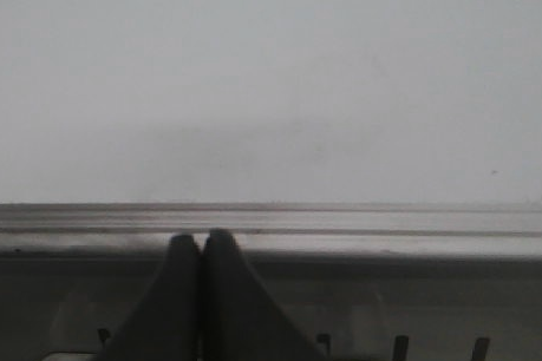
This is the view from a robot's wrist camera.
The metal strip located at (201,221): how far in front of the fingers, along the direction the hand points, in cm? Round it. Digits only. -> 8
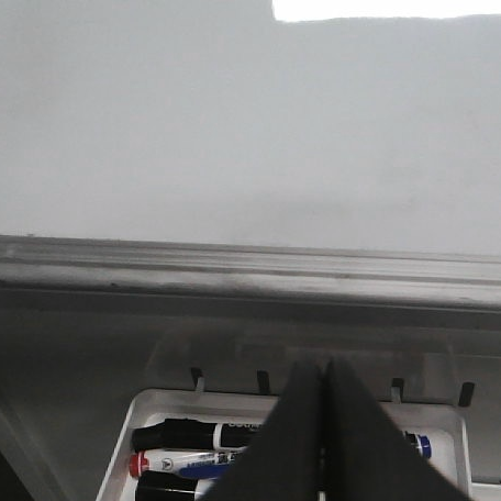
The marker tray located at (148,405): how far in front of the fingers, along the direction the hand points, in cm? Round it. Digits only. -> 18
